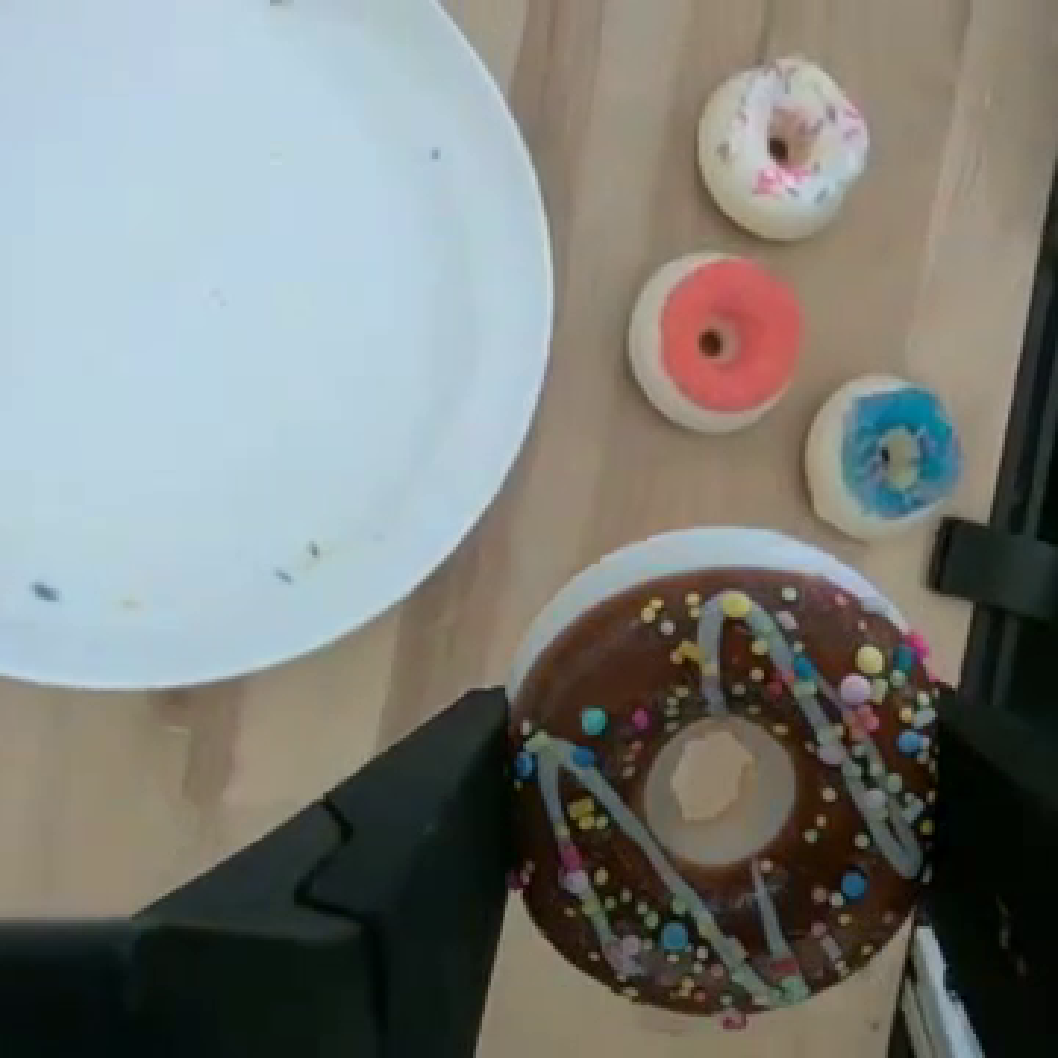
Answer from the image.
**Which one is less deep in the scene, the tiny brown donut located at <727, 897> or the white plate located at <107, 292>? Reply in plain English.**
The nearer one is the tiny brown donut.

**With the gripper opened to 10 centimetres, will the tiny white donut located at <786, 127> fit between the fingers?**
Yes

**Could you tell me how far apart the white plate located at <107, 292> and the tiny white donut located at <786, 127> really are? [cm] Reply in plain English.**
Looks like 19.4 centimetres.

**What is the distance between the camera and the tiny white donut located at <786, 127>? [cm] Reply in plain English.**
Approximately 28.5 centimetres.

